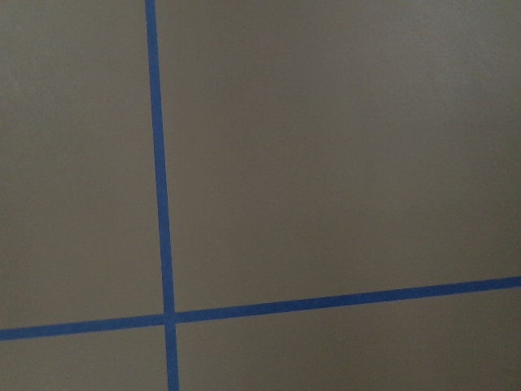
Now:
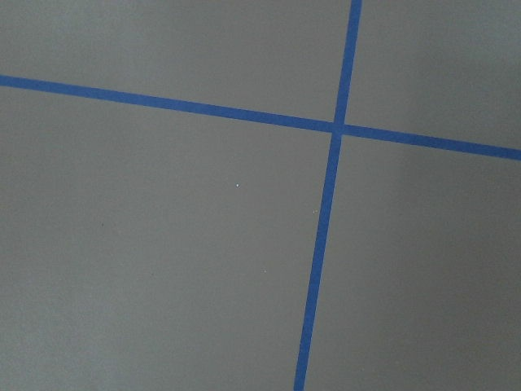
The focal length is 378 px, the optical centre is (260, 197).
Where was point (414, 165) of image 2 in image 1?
[254, 336]
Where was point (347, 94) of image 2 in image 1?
[171, 282]
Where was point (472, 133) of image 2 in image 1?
[303, 290]
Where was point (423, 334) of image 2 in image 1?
out of view
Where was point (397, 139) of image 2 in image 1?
[231, 314]
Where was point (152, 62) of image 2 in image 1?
out of view
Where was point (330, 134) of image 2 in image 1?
[163, 326]
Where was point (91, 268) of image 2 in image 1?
out of view
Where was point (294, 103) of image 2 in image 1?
[119, 303]
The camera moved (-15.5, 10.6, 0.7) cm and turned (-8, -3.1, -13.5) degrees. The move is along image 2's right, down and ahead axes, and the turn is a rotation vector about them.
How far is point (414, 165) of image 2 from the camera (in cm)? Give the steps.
Match in image 1: (254, 336)
Lens distortion: small
With the camera's turn undone = (254, 336) rotated by (8, 3.1, 13.5) degrees = (249, 276)
Parallax in x = 249 - 414 = -165 px
Pixels from centre = 249 - 260 = -11 px
Depth = (focal length * move right - pixels from centre * move ahead) / parallax = (378 * (-15.5) - (-11) * 0.7) / (-165) = (-5859 - (-7.7)) / (-165) = -5851.3 / (-165) = 35.5 cm
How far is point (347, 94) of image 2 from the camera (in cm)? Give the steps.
Match in image 1: (171, 282)
Lens distortion: small
With the camera's turn undone = (171, 282) rotated by (8, 3.1, 13.5) degrees = (183, 208)
Parallax in x = 183 - 347 = -164 px
Pixels from centre = 183 - 260 = -77 px
Depth = (focal length * move right - pixels from centre * move ahead) / parallax = (378 * (-15.5) - (-77) * 0.7) / (-164) = (-5859 - (-53.9)) / (-164) = -5805.1 / (-164) = 35.4 cm
